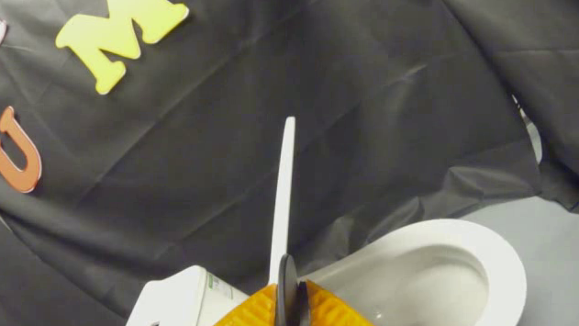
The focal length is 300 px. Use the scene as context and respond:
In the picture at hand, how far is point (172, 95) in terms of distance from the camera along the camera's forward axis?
2.674 ft

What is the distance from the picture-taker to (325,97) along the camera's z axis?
2.917 ft

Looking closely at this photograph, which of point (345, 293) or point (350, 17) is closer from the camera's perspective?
point (345, 293)

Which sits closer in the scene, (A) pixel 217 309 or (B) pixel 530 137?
(A) pixel 217 309

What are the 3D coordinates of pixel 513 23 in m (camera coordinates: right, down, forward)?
(0.551, -0.402, 0.484)

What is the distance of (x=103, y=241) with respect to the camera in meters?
0.989

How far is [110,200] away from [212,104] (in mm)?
552

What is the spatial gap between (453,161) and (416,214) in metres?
0.274

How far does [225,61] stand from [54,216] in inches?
38.29

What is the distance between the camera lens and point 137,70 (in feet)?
2.501

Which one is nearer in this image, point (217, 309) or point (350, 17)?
point (217, 309)

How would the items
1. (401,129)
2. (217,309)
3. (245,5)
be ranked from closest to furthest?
(217,309) → (245,5) → (401,129)

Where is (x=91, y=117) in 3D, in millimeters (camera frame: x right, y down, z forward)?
(-643, -174, 792)

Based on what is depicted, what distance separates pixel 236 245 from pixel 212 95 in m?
0.631

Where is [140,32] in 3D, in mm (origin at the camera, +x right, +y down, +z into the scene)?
(-439, -443, 710)

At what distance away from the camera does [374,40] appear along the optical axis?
81.1 centimetres

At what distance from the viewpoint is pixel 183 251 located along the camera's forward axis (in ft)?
3.438

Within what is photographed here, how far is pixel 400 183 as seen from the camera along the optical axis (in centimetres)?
102.2

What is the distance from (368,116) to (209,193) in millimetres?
600

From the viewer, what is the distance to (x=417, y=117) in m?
0.907

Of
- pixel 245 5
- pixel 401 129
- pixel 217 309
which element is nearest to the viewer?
pixel 217 309

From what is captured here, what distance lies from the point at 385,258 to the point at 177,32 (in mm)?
842

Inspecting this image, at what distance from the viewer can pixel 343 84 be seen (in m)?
0.880
